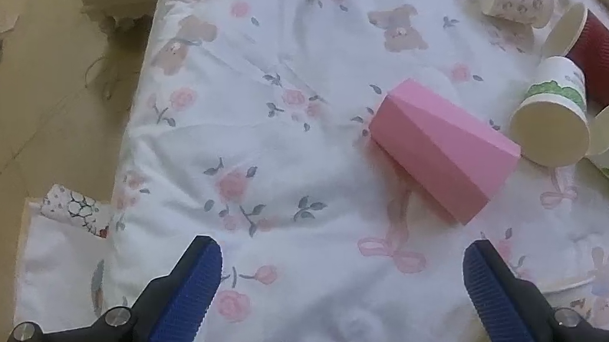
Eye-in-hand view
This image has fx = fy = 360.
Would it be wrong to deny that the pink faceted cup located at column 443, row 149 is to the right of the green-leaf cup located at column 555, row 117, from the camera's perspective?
No
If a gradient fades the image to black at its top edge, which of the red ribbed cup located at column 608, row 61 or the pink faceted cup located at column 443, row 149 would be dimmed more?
The red ribbed cup
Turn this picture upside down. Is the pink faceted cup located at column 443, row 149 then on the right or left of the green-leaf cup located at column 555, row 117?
Right
